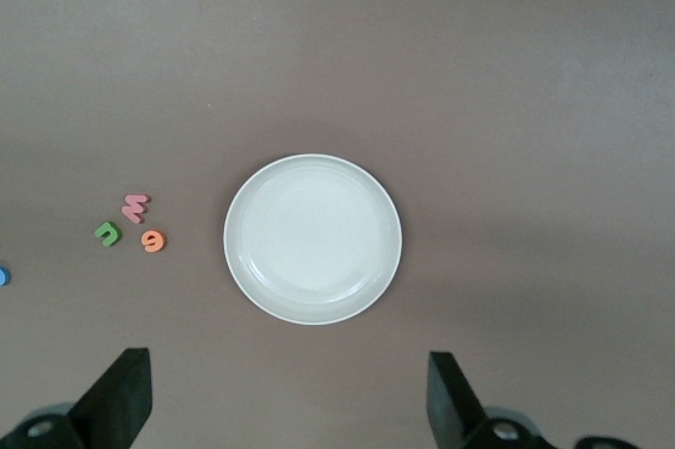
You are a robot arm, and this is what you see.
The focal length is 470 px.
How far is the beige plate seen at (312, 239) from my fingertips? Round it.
15 inches

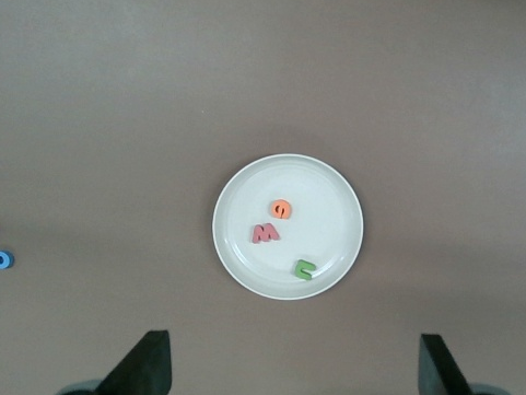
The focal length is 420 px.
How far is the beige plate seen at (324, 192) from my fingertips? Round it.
16 inches

